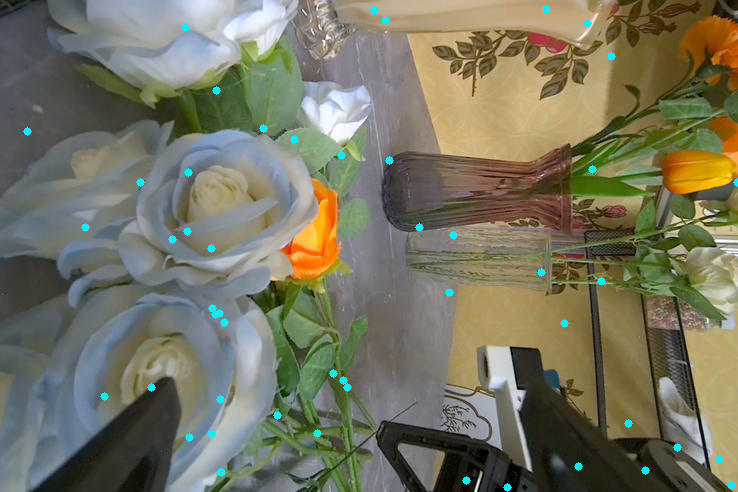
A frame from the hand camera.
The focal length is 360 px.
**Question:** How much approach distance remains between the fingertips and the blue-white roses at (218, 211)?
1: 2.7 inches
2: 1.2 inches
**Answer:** 1

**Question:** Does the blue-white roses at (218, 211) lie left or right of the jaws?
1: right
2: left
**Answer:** 2

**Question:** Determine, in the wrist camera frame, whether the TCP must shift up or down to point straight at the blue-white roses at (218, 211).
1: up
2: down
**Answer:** 1

